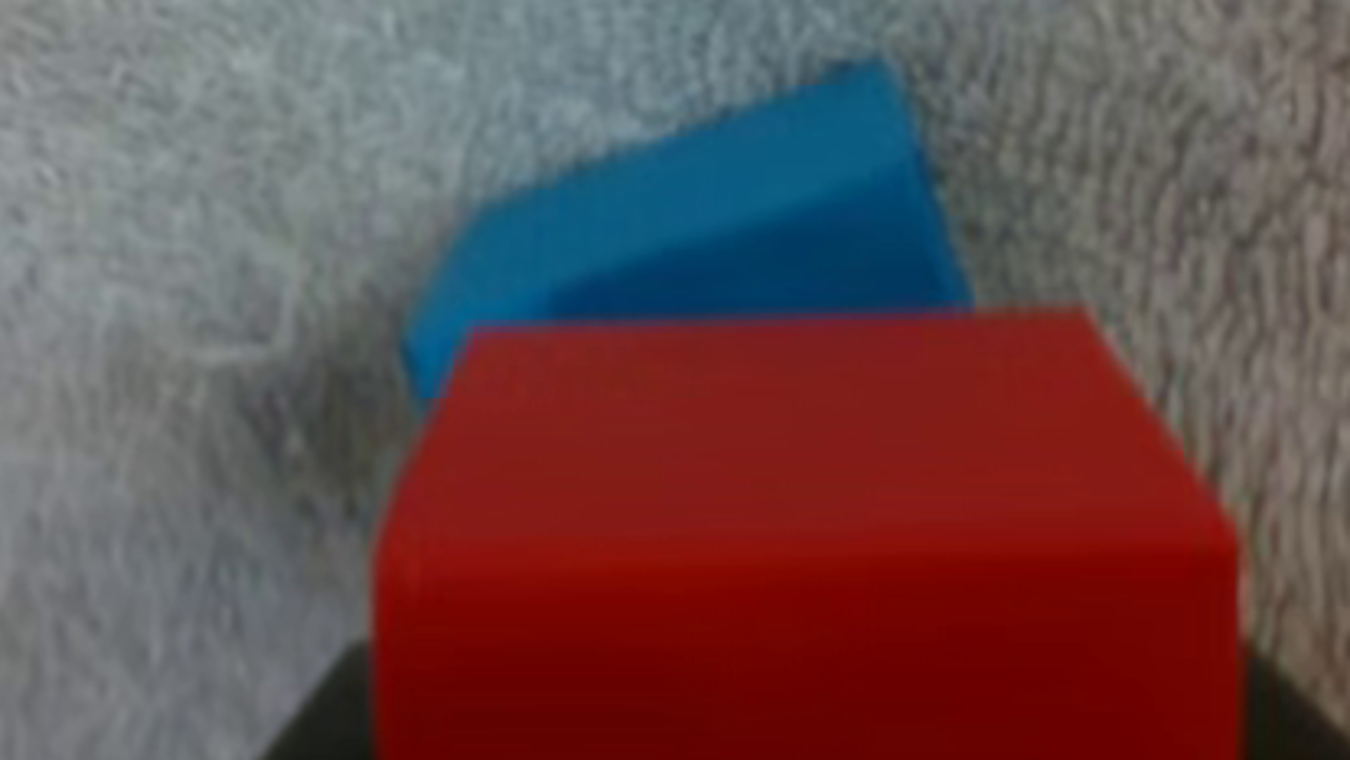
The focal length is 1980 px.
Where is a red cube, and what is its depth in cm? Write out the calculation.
Location: (826, 618)
Edge pixels: (376, 616), (1237, 616)
Apparent span = 1237 - 376 = 861 px
Actual span ≈ 3.8 cm
Distance = focal length * actual span / apparent span = 1980 * 3.8 / 861 = 8.7 cm
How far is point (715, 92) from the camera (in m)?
0.17
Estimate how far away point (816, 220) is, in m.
0.14
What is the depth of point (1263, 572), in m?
0.19
